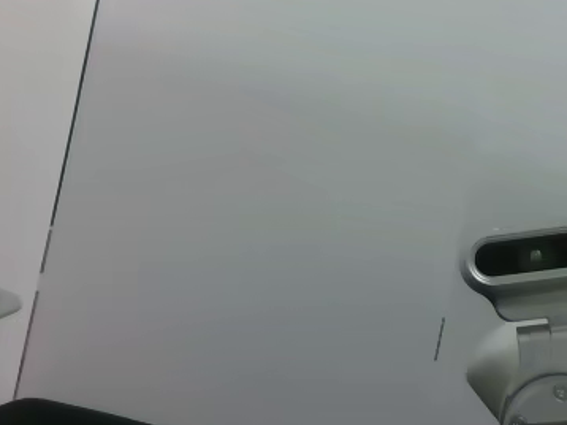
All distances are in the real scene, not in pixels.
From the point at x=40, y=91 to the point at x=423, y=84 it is 34.3 cm.
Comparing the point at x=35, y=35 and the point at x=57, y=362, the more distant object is the point at x=57, y=362.
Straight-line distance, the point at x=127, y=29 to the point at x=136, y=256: 21.3 cm.
